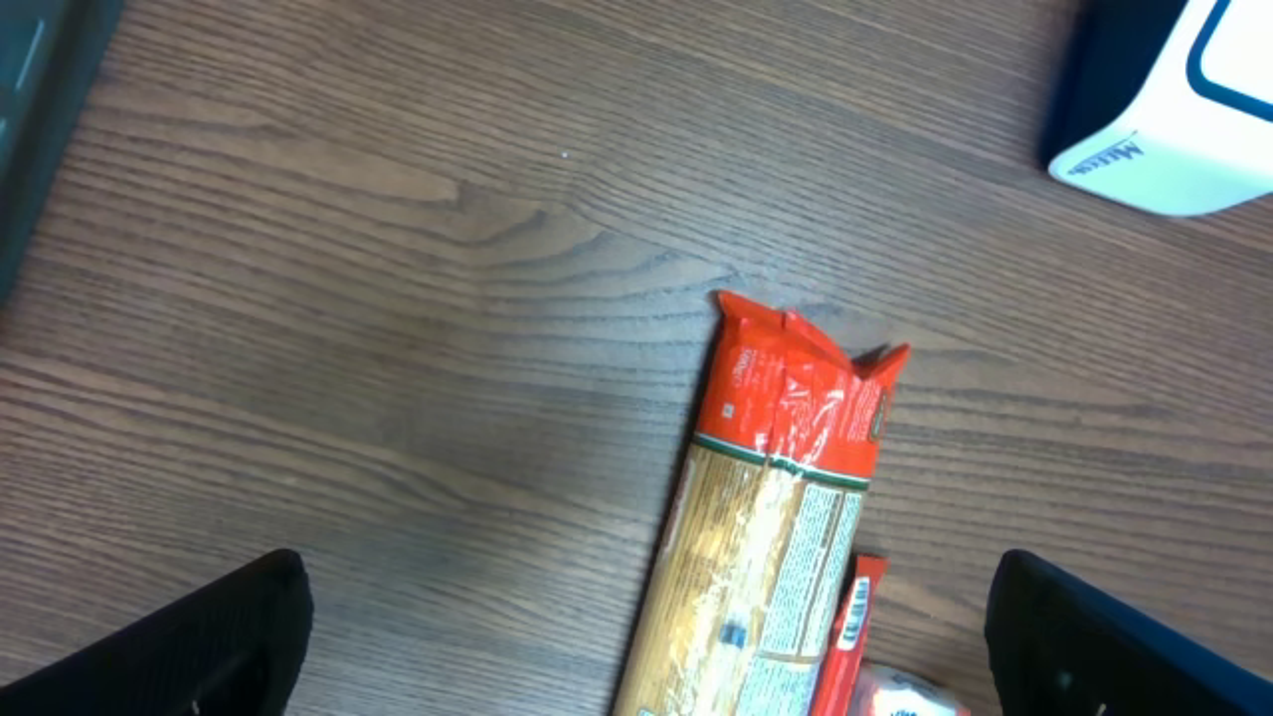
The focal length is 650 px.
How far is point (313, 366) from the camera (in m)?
0.280
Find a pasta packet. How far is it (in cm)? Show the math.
Pixel: (766, 537)
Opposite edges: (671, 503), (851, 549)
Size in the image = √((851 − 671)² + (549 − 503)²) = 186 px
Physical size ≈ 8.0 cm
Distance from the camera = focal length × physical size / size in the image = 650 × 8.0 / 186 = 28.0 cm
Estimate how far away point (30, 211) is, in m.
0.261
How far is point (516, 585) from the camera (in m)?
0.294
